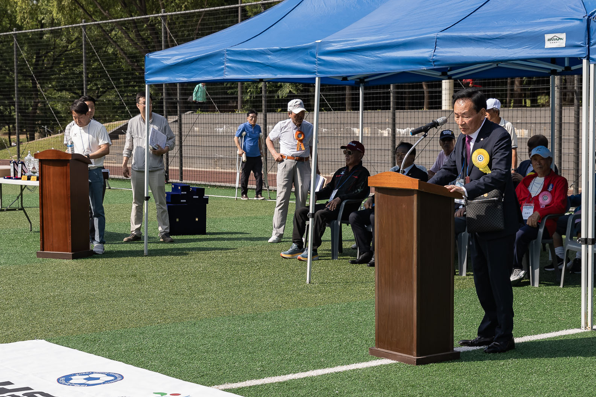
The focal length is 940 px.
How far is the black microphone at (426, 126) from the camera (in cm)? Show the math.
Edges: (410, 135), (447, 118)
Actual span across the line of sight ≈ 27.2 cm
Span in the image = √((447 − 410)² + (135 − 118)²) = 41 px
Distance = focal length × actual span ÷ span in the image = 940 × 27.2 ÷ 41 = 623.6 cm
